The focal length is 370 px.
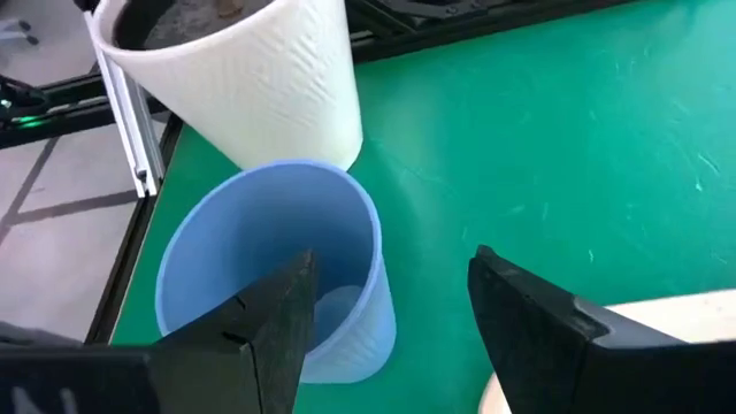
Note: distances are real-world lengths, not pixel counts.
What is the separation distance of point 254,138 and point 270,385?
0.172 m

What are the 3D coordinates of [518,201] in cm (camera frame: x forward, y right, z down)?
(23.0, 9.3, -0.3)

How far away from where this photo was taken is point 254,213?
15.9 cm

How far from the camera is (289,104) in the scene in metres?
0.199

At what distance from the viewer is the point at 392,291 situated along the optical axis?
21.9cm

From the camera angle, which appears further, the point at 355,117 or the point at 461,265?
the point at 355,117

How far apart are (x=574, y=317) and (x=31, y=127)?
0.535 metres

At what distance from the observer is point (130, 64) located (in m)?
0.170

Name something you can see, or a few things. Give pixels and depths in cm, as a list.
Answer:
- white ribbed pot [248, 79]: 17.7 cm
- small blue cup [267, 219]: 16.2 cm
- tray [679, 316]: 16.4 cm

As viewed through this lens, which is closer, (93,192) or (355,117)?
(355,117)

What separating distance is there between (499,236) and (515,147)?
0.069 meters

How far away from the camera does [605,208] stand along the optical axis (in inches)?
8.44

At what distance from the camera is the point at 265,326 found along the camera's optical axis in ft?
0.211

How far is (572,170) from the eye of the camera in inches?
9.14

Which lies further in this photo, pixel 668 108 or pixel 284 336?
pixel 668 108

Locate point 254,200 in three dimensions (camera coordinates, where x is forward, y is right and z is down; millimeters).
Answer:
(156, -47, -2)

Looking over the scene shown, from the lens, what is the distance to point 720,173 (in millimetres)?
209

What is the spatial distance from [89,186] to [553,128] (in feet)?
1.304
